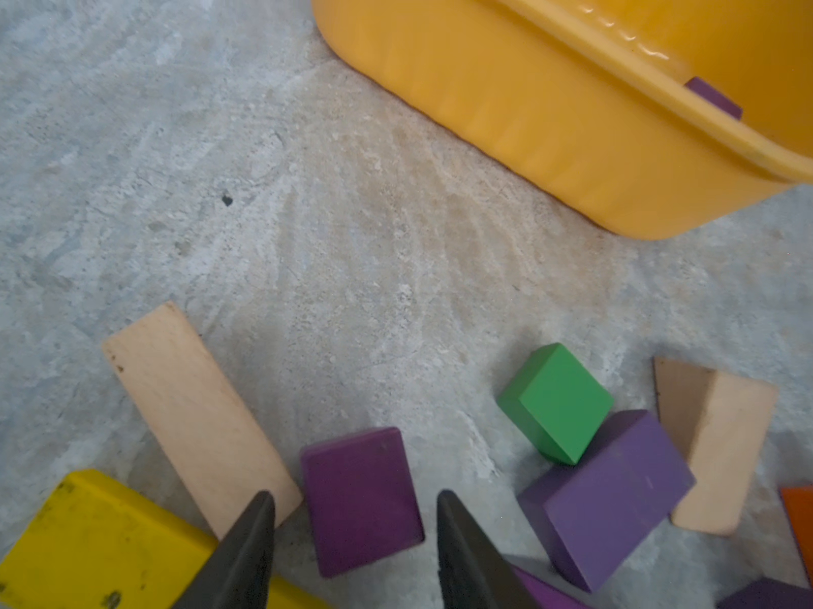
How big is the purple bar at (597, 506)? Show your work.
True span ≈ 6.1 cm
Edge pixels: (547, 551), (672, 443)
Span in the image = √((672 − 547)² + (551 − 443)²) = 165 px
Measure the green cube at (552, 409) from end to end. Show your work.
True span ≈ 3.3 cm
Edge pixels: (526, 435), (590, 374)
Span in the image = √((590 − 526)² + (435 − 374)²) = 88 px
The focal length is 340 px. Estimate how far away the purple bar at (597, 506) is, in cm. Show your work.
Depth = focal length × true span ÷ span in the image = 340 × 6.1 ÷ 165 = 12.6 cm
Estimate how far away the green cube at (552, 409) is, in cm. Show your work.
Depth = focal length × true span ÷ span in the image = 340 × 3.3 ÷ 88 = 12.8 cm
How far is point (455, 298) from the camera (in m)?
0.147
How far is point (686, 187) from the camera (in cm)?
13.0
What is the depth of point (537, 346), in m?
0.147
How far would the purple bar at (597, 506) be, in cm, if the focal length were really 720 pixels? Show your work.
Depth = focal length × true span ÷ span in the image = 720 × 6.1 ÷ 165 = 26.6 cm
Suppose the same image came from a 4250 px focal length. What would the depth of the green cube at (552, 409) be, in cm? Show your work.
Depth = focal length × true span ÷ span in the image = 4250 × 3.3 ÷ 88 = 159.4 cm
